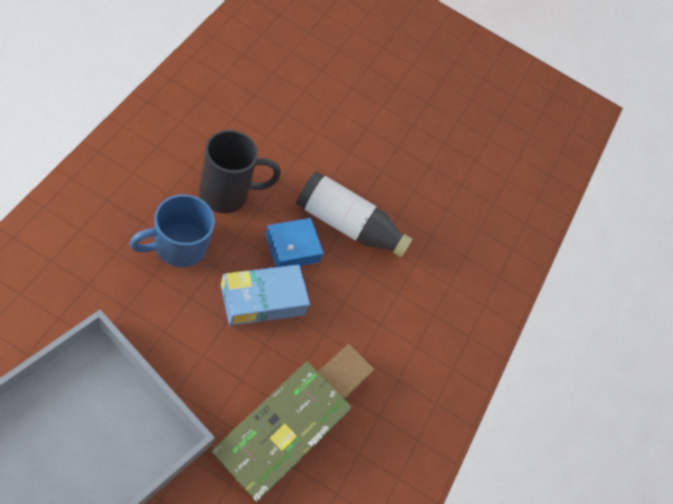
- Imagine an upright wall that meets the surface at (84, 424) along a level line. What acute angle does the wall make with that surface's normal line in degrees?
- Approx. 0°.
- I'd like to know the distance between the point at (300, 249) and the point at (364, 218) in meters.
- Approx. 0.096 m.
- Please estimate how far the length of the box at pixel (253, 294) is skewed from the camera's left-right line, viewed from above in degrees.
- Approx. 15°.
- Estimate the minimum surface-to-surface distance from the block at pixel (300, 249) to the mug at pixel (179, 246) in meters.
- Approx. 0.079 m.
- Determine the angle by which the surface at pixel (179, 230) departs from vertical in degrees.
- Approx. 90°.
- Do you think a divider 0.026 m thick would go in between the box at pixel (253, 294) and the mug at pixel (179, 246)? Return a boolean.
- True
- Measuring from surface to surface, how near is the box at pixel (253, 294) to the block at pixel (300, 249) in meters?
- Approx. 0.012 m.
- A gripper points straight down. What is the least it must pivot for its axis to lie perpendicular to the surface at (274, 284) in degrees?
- Approx. 0°.
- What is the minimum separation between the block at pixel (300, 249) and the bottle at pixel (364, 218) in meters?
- Approx. 0.010 m.
